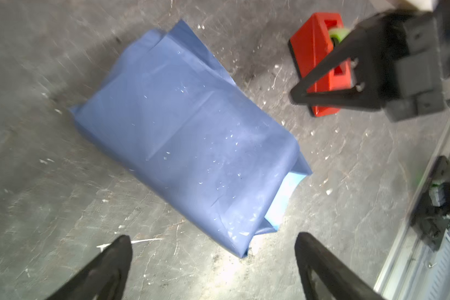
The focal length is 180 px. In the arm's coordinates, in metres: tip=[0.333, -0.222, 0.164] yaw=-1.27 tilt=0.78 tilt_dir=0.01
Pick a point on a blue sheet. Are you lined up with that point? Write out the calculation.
Blue sheet: at (169, 117)
Where the gripper would land if lowered straight down: (190, 224)
Gap right in the picture ≈ -0.024 m
Gap up in the picture ≈ 0.093 m
Picture right, in the arm's axes = (cos(yaw), sin(yaw)) = (cos(-1.27), sin(-1.27)) = (0.296, -0.955)
Picture up, in the arm's axes = (-sin(yaw), cos(yaw)) = (0.955, 0.296)
Move = gap right × picture right + gap up × picture up = -0.024 × (0.296, -0.955) + 0.093 × (0.955, 0.296) = (0.082, 0.050) m
Goal = tip + move = (0.333, -0.222) + (0.082, 0.050) = (0.415, -0.172) m
Distance to move = √(0.082² + 0.050²) = 0.096 m
Lined up (within 0.02 m)? 0.096 ≥ 0.02, so no
